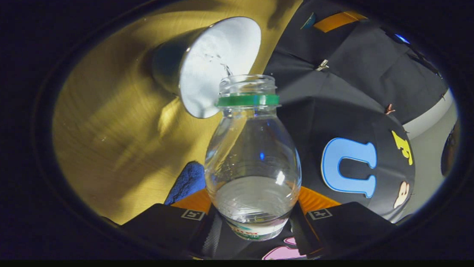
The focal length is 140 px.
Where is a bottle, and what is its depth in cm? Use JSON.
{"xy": [253, 169], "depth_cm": 7.3}
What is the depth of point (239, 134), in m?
0.075
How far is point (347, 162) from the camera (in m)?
0.420
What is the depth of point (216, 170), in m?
0.077
